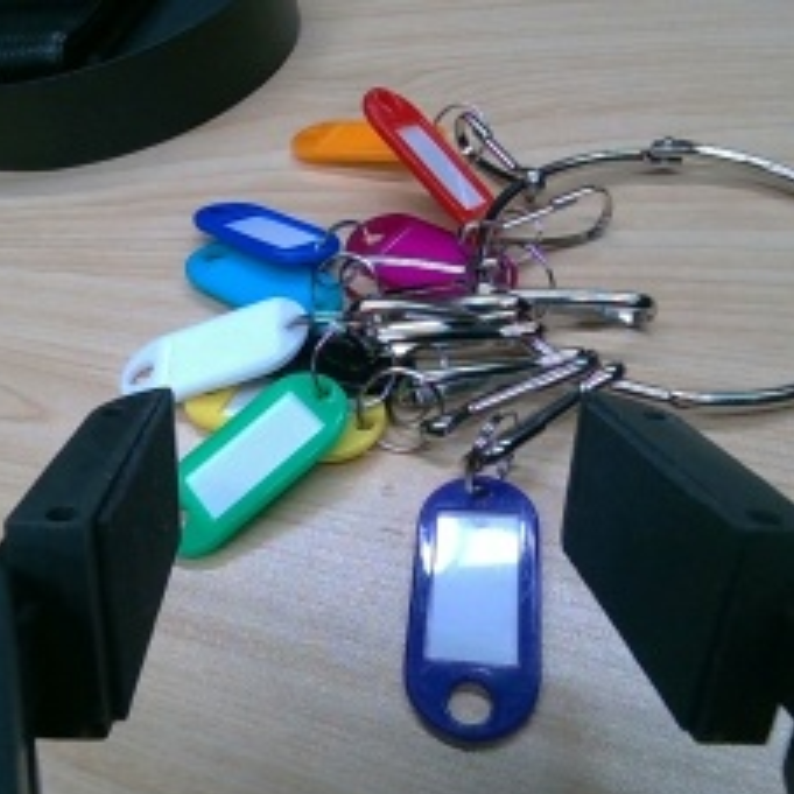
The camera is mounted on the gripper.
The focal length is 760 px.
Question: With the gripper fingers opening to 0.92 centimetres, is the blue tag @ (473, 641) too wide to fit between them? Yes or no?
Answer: Yes

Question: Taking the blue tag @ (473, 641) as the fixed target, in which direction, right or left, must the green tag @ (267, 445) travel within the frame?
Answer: Right

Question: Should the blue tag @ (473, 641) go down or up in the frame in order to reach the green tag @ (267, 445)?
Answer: Up

